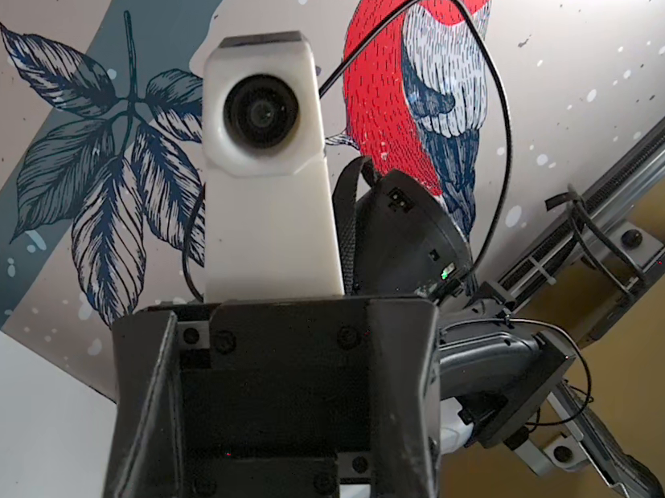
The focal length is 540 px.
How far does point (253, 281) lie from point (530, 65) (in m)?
0.606

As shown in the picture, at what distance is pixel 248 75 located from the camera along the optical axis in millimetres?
158

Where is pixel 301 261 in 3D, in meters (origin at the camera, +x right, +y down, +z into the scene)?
(-0.011, 0.004, 0.174)

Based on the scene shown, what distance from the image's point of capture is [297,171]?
169mm

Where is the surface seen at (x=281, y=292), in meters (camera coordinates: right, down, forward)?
(-0.018, 0.014, 0.174)

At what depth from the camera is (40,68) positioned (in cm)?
54.9

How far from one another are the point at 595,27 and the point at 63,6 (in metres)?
0.574

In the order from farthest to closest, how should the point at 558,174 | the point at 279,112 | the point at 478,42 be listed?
the point at 558,174
the point at 478,42
the point at 279,112

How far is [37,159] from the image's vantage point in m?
0.581

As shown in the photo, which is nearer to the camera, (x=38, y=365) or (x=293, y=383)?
(x=293, y=383)

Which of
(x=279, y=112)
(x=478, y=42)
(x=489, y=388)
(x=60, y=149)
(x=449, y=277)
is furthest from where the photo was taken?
(x=478, y=42)

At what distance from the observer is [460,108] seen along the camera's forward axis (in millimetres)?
690

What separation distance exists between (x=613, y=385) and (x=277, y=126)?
3.301 feet

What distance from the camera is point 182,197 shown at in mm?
635

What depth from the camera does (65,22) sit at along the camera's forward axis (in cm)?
54.1

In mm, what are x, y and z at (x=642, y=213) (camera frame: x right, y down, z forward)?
(413, -37, 850)

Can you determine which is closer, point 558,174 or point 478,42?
point 478,42

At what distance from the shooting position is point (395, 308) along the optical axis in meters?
0.163

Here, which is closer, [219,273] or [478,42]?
[219,273]

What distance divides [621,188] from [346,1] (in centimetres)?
42.4

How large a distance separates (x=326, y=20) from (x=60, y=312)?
454 millimetres

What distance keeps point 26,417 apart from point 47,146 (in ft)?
0.921

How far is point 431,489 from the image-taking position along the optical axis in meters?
0.104
